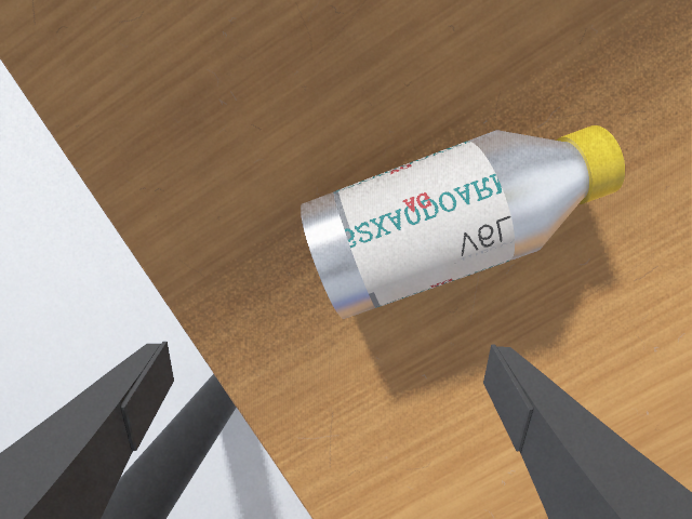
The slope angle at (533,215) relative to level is 19°.
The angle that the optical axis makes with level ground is 82°.
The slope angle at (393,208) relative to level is 27°.
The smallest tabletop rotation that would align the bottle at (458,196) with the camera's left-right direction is 20°.
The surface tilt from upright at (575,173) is 60°.
